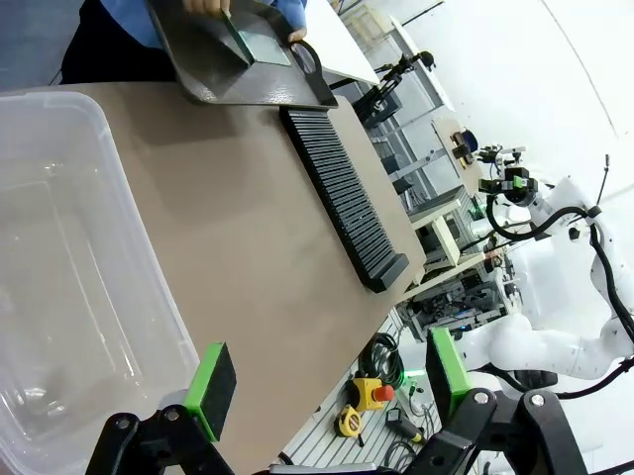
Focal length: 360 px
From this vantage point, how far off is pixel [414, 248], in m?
1.063 m.
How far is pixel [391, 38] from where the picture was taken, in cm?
332.4 cm.
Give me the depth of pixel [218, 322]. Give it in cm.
46.1 cm.
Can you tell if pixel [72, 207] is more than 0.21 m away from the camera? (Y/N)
Y.
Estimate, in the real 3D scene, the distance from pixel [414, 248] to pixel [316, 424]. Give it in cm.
59.6 cm.
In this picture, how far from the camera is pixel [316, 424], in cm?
70.2 cm.
